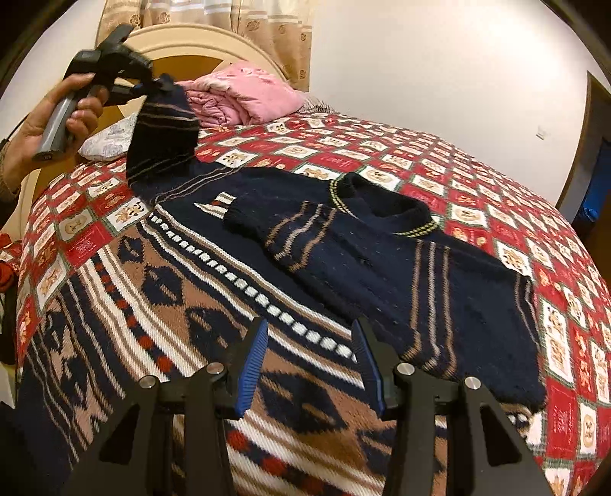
> nearer the camera? pixel <454, 204> or pixel <437, 373>
pixel <437, 373>
> nearer the camera? pixel <202, 177> or pixel <466, 131>
pixel <202, 177>
> nearer the camera? pixel <421, 225> or pixel <380, 379>
pixel <380, 379>
